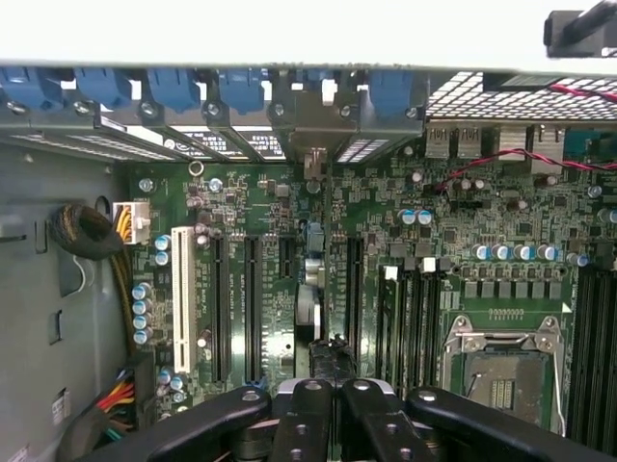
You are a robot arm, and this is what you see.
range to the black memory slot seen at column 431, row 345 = 23.4 cm
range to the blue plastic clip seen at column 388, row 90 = 10.6 cm
